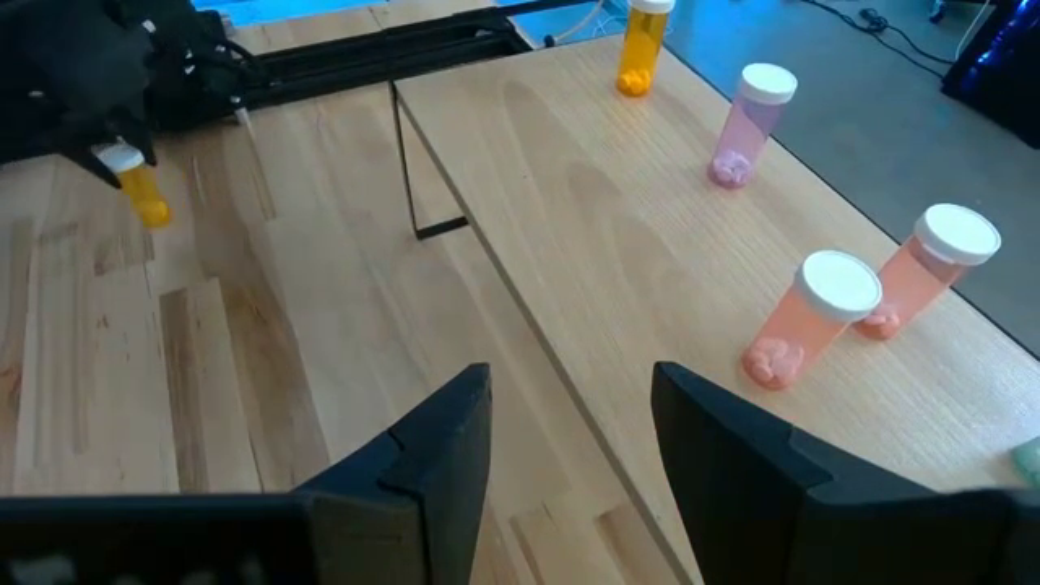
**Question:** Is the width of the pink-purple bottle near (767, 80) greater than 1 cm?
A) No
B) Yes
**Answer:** B) Yes

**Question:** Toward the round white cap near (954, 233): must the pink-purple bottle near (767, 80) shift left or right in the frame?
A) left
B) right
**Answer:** B) right

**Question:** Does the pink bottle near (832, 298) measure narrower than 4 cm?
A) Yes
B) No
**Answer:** A) Yes

